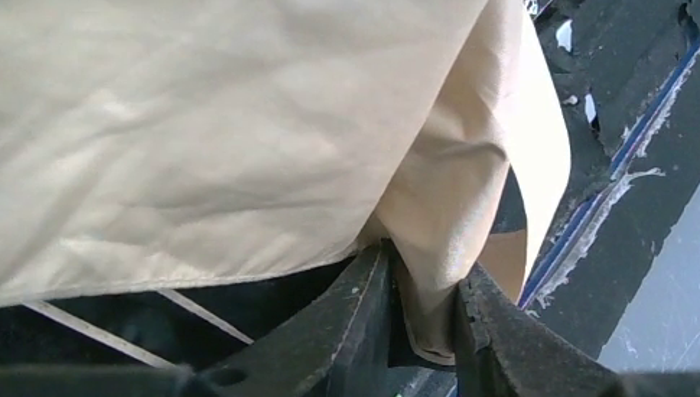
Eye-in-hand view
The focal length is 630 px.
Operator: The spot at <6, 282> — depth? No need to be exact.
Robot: around 120 mm
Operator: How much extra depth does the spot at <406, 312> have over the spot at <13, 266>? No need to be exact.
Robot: around 31 mm
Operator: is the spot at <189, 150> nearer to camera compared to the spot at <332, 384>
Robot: no
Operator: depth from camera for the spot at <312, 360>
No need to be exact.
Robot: around 86 mm
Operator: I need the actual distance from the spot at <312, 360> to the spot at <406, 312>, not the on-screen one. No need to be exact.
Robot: around 67 mm
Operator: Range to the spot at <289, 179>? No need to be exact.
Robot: around 138 mm
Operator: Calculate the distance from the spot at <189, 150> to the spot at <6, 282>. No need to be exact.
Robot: around 40 mm
